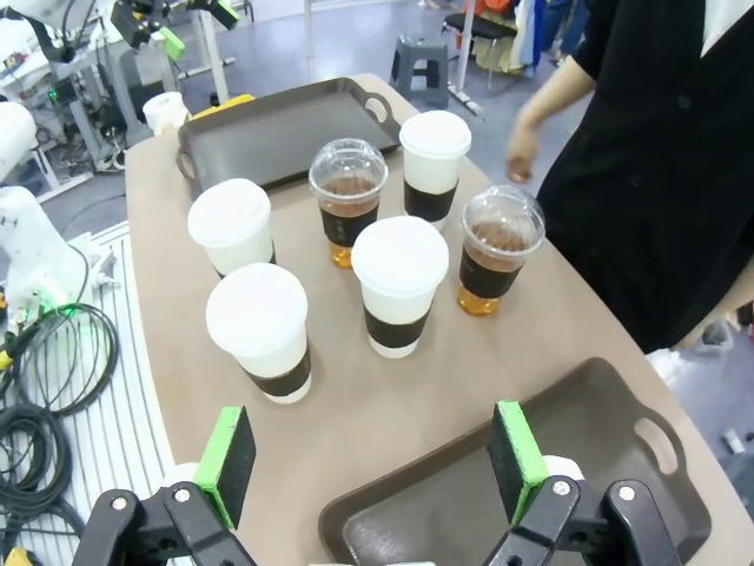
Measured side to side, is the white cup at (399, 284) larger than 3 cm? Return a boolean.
true
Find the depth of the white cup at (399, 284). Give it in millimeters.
368
